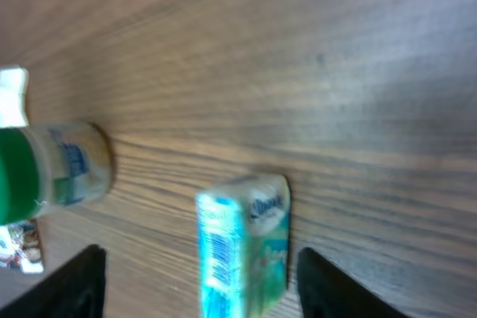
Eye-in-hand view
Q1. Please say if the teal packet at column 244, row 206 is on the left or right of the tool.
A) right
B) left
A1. A

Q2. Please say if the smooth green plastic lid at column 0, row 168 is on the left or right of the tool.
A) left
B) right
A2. A

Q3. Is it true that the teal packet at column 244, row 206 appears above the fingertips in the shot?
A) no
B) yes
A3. B

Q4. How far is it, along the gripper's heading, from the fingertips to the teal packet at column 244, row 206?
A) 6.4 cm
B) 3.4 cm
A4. B

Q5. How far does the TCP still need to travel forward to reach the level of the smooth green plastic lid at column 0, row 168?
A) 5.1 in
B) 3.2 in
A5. B

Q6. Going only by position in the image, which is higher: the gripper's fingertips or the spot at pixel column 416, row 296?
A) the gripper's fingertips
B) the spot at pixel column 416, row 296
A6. A

